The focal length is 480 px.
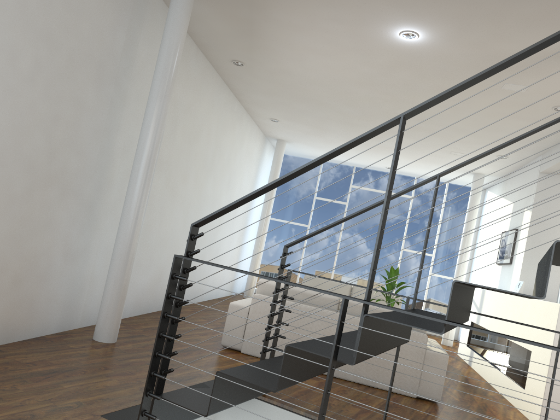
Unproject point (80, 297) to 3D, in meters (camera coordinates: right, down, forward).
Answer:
(-1.34, 0.50, 3.24)

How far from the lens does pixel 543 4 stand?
2.63 meters

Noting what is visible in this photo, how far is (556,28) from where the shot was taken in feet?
9.27

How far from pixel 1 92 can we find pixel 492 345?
4500mm

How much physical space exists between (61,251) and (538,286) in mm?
2561

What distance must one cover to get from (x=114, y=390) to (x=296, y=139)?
524 centimetres

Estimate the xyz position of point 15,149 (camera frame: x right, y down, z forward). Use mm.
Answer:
(-1320, -364, 2416)

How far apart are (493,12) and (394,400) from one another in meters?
2.46

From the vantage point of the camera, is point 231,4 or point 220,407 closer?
point 220,407

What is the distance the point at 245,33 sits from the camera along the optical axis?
3789 mm

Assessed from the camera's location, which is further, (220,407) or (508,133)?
(508,133)

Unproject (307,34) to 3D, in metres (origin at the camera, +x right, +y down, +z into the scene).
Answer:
(0.20, -1.39, 3.59)

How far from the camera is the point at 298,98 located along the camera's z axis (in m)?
5.10

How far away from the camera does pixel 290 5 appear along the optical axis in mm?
3219

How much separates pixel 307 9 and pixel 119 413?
2652 millimetres

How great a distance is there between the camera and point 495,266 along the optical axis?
20.4 feet

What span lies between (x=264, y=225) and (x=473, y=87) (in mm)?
3873

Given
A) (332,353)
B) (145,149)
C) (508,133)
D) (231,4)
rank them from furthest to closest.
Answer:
(508,133)
(231,4)
(145,149)
(332,353)

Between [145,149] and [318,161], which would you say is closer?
[318,161]

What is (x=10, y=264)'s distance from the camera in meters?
2.55

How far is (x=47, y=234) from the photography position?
2.79 meters

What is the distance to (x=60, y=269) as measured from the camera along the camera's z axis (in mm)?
2977

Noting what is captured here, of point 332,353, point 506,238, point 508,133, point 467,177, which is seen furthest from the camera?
point 467,177
